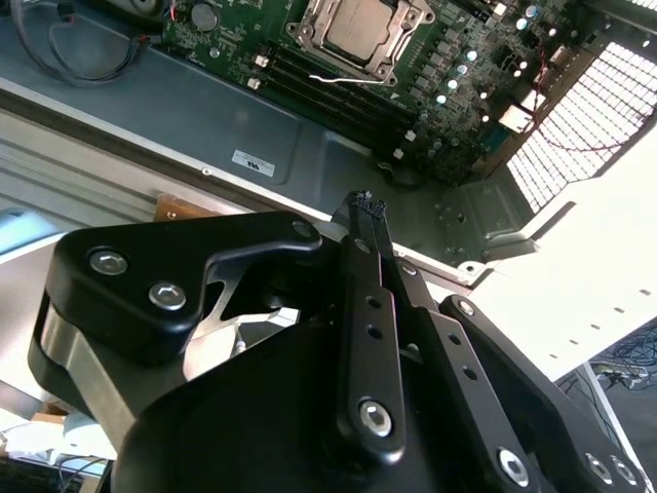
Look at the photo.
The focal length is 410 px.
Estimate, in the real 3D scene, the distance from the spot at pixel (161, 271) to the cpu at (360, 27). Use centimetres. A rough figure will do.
30cm
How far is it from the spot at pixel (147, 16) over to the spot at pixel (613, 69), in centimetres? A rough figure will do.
36cm
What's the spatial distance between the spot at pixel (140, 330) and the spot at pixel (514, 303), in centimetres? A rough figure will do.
56cm
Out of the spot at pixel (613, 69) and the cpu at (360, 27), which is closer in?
the spot at pixel (613, 69)
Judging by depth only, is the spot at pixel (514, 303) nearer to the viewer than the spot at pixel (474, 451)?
no
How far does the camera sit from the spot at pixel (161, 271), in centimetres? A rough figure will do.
8cm
